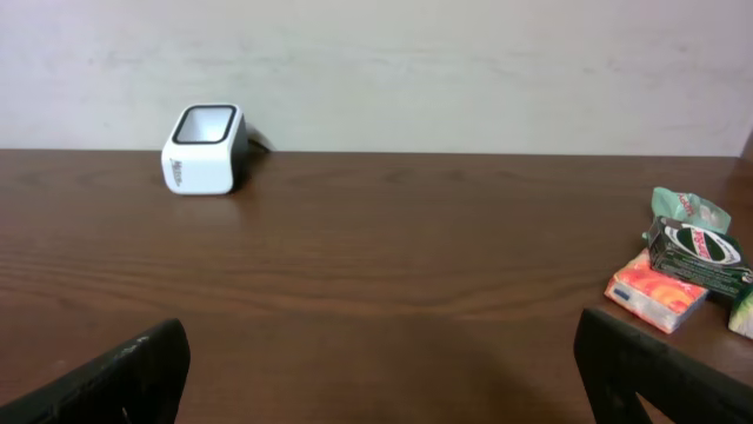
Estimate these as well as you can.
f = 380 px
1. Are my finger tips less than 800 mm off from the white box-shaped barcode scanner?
Yes
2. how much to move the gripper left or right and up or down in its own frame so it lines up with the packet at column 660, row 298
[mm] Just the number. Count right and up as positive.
[227, -117]
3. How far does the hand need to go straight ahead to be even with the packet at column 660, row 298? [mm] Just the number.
174
